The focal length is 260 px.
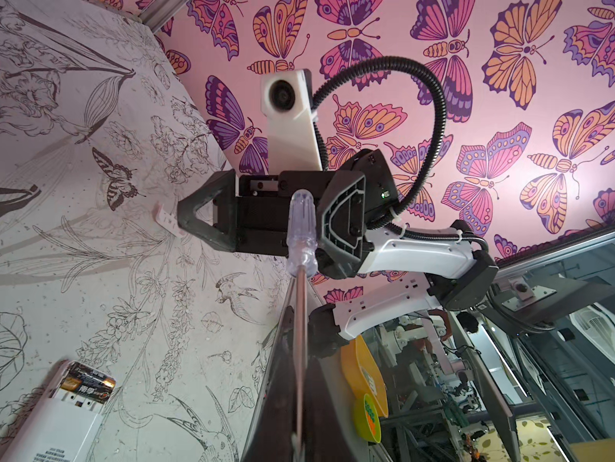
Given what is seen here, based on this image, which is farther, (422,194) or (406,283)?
(422,194)

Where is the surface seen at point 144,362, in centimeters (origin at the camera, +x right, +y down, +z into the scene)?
(-20.1, 15.2, 31.4)

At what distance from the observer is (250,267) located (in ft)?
1.99

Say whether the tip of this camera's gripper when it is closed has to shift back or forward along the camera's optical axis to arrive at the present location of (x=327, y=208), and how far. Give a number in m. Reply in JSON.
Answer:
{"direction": "forward", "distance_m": 0.057}

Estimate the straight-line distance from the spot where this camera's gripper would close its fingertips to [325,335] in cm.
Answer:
45.6

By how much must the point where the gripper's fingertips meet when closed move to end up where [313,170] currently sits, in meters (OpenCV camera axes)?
(0.009, -0.095, 0.118)

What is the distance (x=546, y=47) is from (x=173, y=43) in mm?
889

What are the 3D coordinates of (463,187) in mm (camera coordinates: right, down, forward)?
(427, -113, 728)

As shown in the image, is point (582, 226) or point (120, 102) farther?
point (582, 226)

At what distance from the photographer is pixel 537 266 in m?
0.79

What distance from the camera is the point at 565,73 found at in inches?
23.66

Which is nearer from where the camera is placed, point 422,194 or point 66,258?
point 66,258

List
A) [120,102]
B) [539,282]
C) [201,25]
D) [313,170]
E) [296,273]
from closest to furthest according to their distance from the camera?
[296,273] → [313,170] → [120,102] → [201,25] → [539,282]

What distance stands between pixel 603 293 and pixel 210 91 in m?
1.14

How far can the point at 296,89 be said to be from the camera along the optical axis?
0.20m

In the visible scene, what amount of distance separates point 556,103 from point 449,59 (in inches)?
10.62

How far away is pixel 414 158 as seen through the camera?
0.71 m

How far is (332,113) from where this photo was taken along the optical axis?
689mm

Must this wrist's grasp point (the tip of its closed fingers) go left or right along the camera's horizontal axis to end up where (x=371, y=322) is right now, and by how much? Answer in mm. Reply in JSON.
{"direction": "right", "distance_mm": 125}

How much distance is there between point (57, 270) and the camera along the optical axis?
0.873 ft

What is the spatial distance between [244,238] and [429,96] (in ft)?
2.07

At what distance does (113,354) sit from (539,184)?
959 millimetres

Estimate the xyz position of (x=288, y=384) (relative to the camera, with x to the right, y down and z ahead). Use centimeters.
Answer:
(-0.6, 4.3, 7.8)

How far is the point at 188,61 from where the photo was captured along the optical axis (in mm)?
678

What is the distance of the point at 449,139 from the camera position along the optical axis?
682 millimetres

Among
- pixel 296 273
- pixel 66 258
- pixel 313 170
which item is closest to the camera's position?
pixel 296 273

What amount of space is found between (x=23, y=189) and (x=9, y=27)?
0.22 metres
